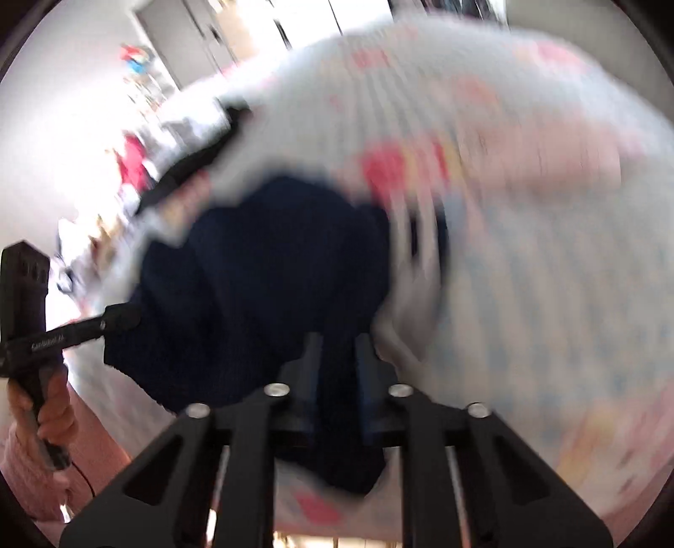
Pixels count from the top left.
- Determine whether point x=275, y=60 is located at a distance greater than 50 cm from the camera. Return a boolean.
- True
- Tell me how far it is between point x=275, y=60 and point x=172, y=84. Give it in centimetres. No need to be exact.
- Close to 222 cm.
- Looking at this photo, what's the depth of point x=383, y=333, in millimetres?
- Roughly 174 mm.
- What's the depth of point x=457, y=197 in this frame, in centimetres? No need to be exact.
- Maybe 23 cm.
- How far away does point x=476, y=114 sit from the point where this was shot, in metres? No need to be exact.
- About 0.31 m from the camera.
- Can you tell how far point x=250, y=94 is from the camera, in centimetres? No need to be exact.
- The depth is 68 cm.
